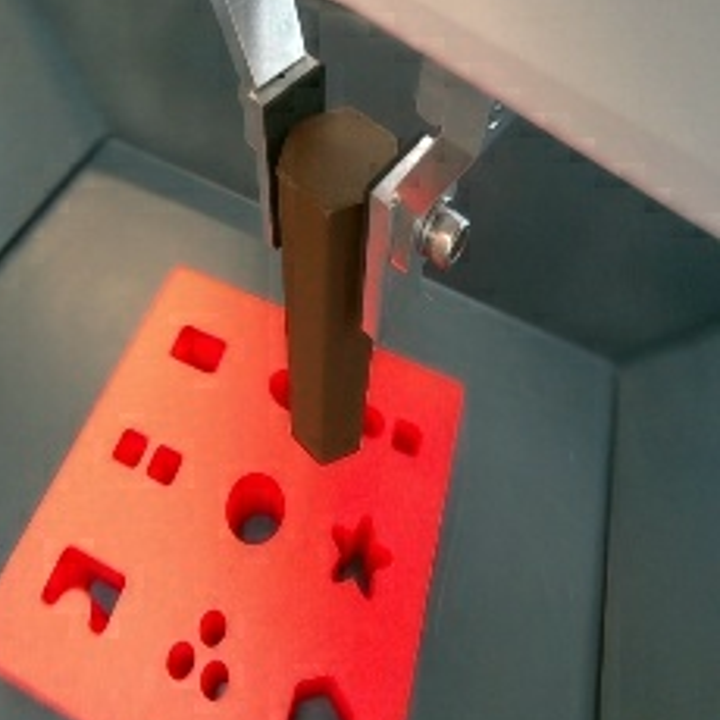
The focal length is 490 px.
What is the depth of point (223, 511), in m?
0.295
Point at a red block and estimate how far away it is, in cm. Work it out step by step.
Position in the image: (186, 577)
Edges: (61, 471), (422, 622)
Size in pixels = √((422 − 61)² + (622 − 471)²) = 391 px
Actual size ≈ 22.7 cm
Distance from the camera = focal length × actual size ÷ size in pixels = 490 × 22.7 ÷ 391 = 28.4 cm
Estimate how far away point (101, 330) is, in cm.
41.2
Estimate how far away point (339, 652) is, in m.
0.263
